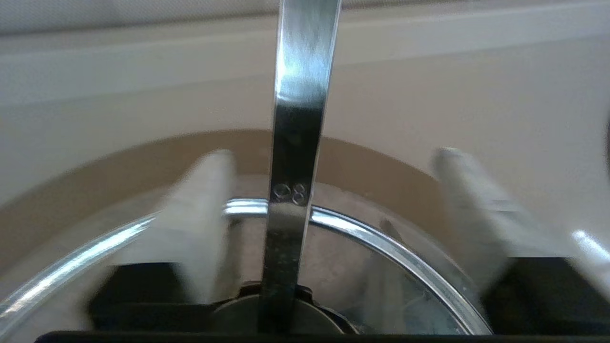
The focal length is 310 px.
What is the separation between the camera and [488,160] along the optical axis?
19.3 cm

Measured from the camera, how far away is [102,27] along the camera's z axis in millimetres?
176

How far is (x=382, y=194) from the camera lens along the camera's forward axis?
6.58 inches

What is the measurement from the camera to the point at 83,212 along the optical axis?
143 mm

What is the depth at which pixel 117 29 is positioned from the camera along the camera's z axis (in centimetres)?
18.0

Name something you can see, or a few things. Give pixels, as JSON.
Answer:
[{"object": "black knob", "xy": [241, 317]}, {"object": "stainless lid", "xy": [334, 276]}, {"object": "handle", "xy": [296, 143]}]

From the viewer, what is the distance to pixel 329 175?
0.578ft
